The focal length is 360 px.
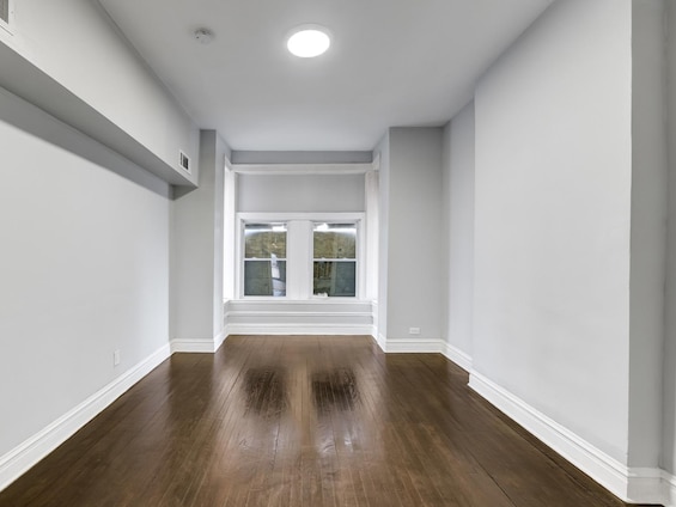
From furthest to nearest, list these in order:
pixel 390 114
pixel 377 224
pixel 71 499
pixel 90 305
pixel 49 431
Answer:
pixel 377 224, pixel 390 114, pixel 90 305, pixel 49 431, pixel 71 499

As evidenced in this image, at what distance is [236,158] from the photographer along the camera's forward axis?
530cm

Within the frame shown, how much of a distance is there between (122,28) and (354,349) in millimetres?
3920

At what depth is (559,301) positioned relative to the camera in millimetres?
2252

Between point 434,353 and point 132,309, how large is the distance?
11.1 feet

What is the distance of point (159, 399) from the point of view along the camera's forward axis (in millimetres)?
2944

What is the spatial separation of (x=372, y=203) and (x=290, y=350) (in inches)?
96.4

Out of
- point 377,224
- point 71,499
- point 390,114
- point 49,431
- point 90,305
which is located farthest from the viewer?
point 377,224

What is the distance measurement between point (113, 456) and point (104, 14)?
2.71 metres

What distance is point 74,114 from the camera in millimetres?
2178

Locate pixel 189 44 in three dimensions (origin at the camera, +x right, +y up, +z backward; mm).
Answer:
(-1091, 1532, -2627)

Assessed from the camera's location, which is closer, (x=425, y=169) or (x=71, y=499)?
(x=71, y=499)

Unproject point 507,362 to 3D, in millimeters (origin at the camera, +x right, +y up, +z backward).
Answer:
(1276, -824, -2784)

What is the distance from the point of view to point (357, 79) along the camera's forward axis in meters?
3.19

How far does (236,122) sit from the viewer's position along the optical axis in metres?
4.16

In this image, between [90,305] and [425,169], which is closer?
[90,305]

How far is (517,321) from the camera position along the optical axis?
2.67 meters

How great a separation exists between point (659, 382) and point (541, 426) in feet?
2.71

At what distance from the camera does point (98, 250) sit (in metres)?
2.74

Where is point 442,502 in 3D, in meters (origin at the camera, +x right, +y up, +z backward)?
(0.50, -1.21, -1.78)

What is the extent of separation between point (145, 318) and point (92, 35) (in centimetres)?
253

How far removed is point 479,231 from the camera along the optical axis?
10.7 feet

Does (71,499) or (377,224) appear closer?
(71,499)
